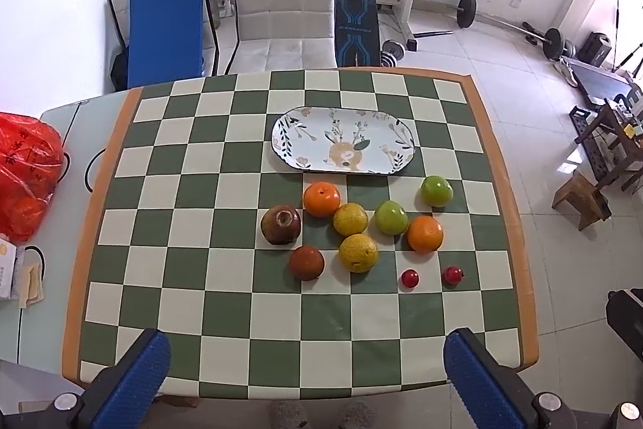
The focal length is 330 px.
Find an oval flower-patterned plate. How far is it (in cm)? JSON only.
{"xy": [298, 124], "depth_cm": 64.6}
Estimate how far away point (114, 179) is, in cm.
61.3
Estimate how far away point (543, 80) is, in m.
1.838
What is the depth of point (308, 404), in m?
1.053
